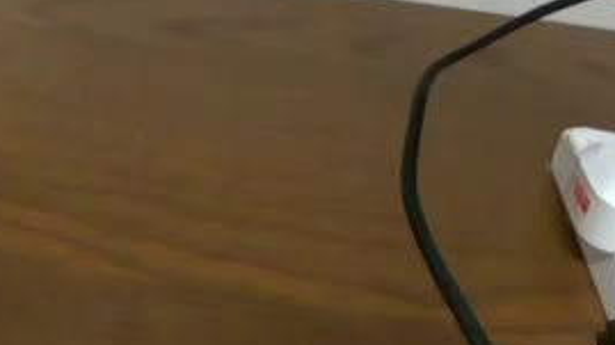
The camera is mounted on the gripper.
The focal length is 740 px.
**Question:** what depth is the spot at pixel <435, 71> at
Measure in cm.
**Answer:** About 51.0cm

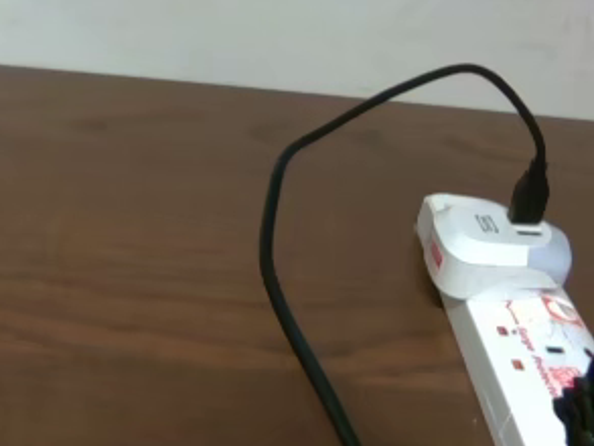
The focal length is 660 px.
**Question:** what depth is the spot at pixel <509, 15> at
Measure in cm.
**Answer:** About 57.3cm

